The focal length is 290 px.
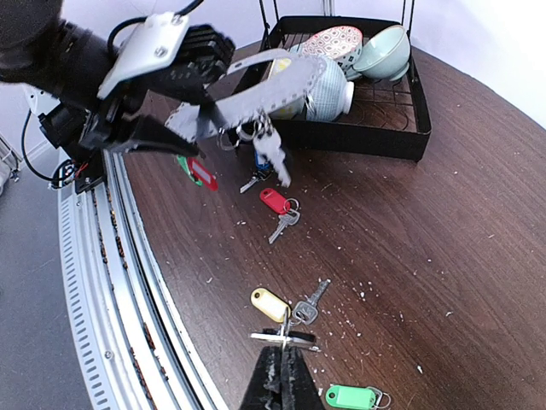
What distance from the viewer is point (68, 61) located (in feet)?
0.47

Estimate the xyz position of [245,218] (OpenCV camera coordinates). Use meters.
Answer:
(-0.040, 0.020, 0.369)

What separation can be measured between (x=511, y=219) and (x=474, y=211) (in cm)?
6.1

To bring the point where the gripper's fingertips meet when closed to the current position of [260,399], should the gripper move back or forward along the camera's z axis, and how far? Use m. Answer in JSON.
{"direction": "back", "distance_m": 0.031}

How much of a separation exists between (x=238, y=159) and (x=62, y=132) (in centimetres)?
31.7

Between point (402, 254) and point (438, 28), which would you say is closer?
point (402, 254)

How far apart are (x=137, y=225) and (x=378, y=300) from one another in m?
0.33

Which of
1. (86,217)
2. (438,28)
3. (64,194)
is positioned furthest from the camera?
(438,28)

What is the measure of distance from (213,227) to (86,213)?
0.24m

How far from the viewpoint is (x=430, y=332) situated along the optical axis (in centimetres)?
25.4

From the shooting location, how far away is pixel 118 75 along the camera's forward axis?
15.2 centimetres

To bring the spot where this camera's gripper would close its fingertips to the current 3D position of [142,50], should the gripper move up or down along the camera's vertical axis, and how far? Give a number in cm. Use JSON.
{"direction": "up", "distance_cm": 14.5}

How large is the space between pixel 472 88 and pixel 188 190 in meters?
0.58

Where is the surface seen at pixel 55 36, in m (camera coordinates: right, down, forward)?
(-0.146, -0.110, 0.131)

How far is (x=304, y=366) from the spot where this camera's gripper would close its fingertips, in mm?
18

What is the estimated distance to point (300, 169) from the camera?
1.323ft

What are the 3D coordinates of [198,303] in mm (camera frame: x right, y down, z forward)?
(-89, 115, 310)

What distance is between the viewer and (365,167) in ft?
1.28

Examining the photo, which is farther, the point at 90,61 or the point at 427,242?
the point at 427,242

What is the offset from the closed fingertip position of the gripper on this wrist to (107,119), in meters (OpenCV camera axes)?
(-0.116, -0.112, 0.077)

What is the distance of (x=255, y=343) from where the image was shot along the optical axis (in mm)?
277

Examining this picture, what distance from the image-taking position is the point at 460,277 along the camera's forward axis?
0.28m

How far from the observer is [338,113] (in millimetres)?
382

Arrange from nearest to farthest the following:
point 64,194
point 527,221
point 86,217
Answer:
point 527,221 → point 86,217 → point 64,194

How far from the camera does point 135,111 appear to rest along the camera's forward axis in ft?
0.60

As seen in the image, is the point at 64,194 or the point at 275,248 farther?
the point at 64,194

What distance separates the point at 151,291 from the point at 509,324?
0.43 metres
